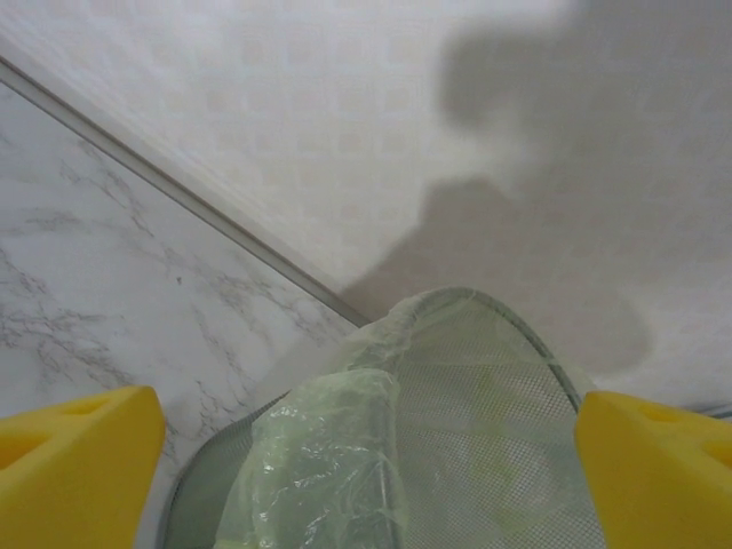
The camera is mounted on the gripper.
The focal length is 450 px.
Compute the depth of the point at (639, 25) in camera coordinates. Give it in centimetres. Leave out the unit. 36.1
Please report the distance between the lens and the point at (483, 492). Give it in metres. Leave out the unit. 0.404
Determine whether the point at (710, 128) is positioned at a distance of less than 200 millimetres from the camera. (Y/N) N
